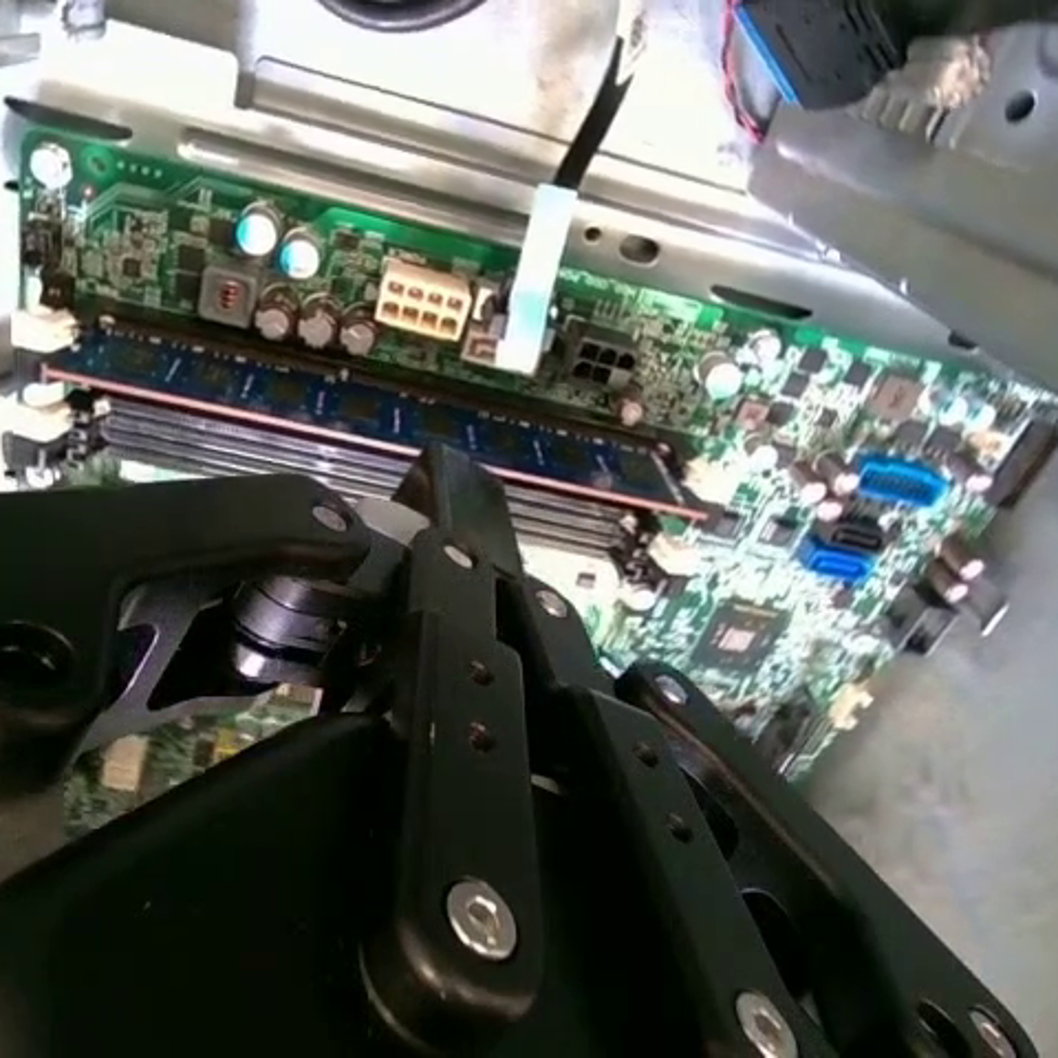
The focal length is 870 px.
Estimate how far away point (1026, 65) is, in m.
0.11
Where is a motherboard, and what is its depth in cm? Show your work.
Pixel: (757, 497)
Edge pixels: (52, 355), (1006, 601)
Size in the image = sqrt((1006 - 52)^2 + (601 - 355)^2) = 985 px
Physical size ≈ 23.4 cm
Distance = focal length * physical size / size in the image = 870 * 23.4 / 985 = 20.7 cm
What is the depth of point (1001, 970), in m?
0.20
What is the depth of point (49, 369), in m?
0.17
